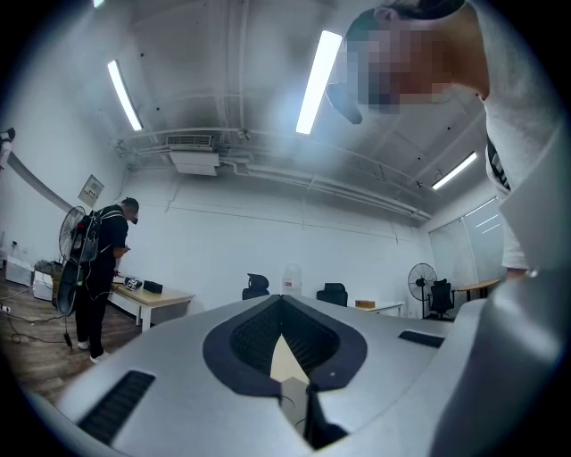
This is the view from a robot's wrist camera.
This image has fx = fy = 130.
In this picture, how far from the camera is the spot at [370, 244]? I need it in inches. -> Approximately 101.2 in
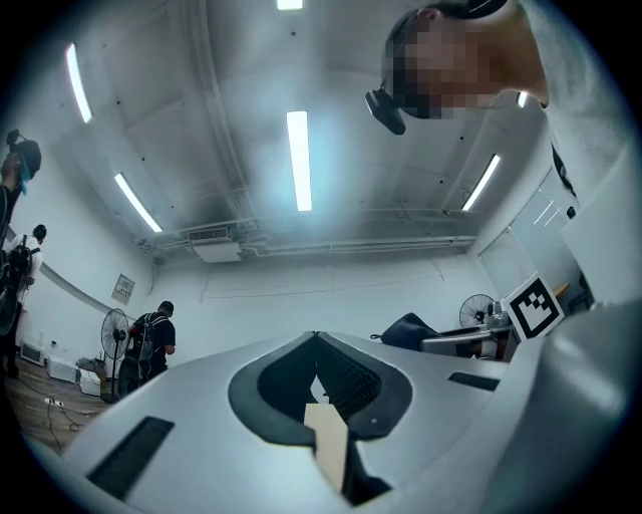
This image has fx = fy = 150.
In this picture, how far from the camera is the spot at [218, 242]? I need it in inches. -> Approximately 97.5 in
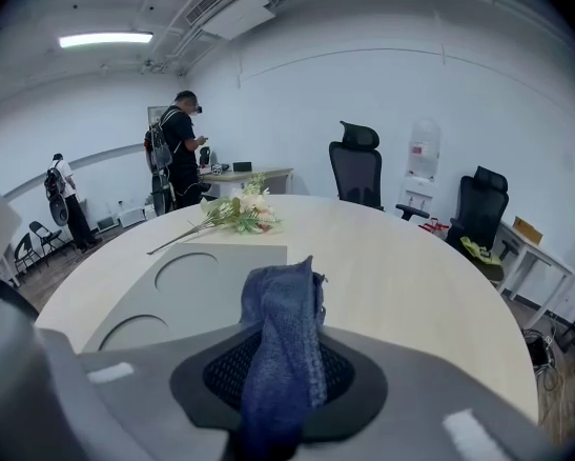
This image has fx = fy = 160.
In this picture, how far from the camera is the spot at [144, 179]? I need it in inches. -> Approximately 102.8 in
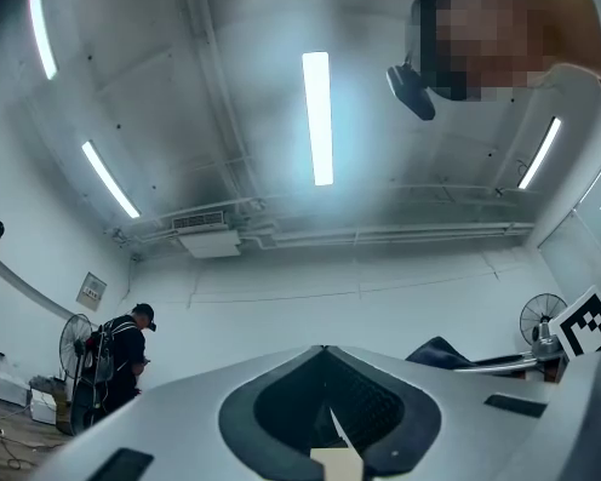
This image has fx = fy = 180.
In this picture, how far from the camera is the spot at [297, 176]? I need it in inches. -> Approximately 104.3 in
